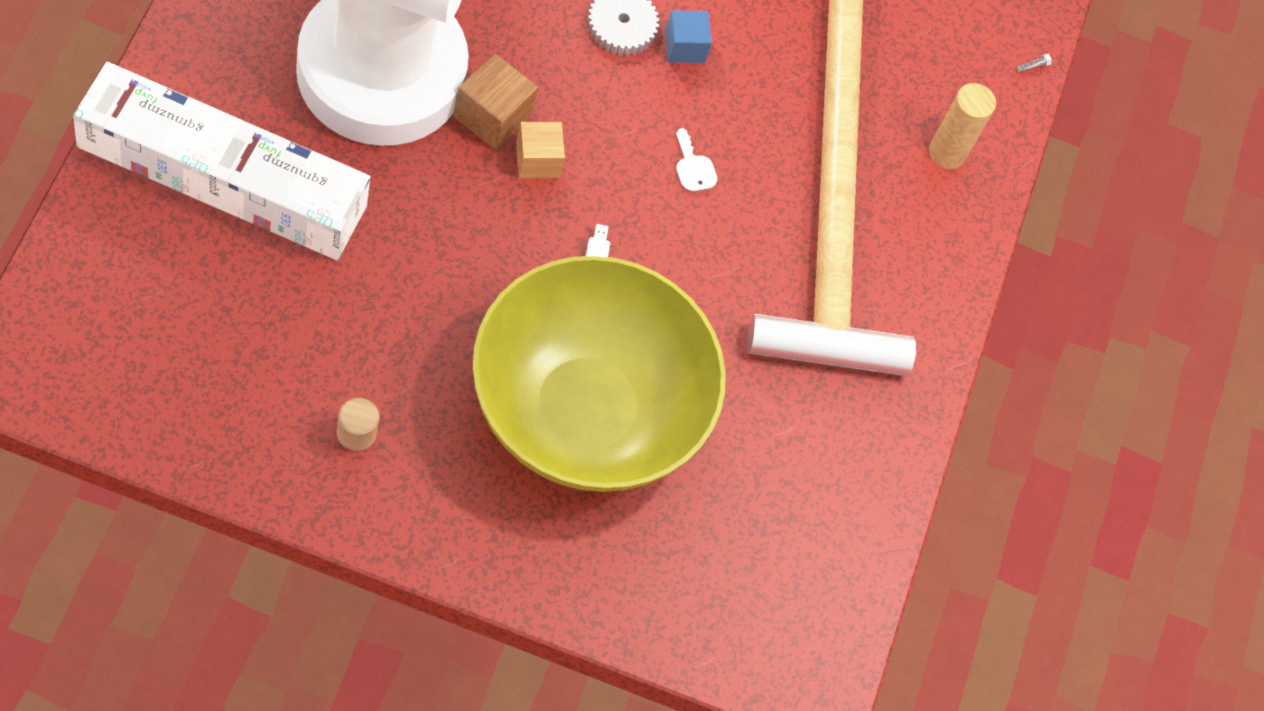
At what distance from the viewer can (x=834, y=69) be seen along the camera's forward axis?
164.1cm

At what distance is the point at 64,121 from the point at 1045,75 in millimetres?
1179

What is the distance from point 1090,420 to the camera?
2497 millimetres

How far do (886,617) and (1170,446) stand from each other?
3.584ft

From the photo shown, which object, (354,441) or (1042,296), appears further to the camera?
(1042,296)

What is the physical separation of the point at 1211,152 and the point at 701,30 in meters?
1.213

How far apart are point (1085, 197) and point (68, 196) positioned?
1409 millimetres

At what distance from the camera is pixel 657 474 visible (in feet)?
4.748

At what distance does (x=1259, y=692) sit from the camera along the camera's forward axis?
2.392 m

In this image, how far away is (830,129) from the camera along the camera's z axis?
162.1 centimetres

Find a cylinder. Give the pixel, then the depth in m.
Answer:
[357,424], 1.460 m

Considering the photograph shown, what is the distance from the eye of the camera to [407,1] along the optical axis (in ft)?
4.719

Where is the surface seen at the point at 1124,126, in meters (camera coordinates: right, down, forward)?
(0.569, -0.264, 2.670)

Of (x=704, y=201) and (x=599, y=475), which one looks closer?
(x=599, y=475)

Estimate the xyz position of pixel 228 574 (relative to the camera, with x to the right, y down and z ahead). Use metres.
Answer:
(-0.396, 0.215, 2.268)

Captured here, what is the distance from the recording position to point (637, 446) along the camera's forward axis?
151.0 centimetres

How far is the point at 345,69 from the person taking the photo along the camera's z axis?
1.556 meters
